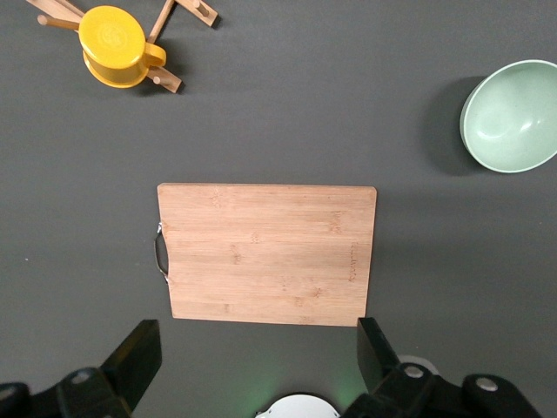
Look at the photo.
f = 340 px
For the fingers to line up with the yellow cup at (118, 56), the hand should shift 171 millimetres left.
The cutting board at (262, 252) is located 372 millimetres from the end effector's fingertips.
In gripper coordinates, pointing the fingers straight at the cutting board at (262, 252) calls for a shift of 20 millimetres left and 34 millimetres down.
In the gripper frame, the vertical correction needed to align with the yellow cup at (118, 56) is 217 millimetres up.
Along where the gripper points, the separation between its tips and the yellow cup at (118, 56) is 227 millimetres.
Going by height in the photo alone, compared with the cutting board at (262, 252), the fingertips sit lower.
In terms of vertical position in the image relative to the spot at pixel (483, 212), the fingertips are further down.
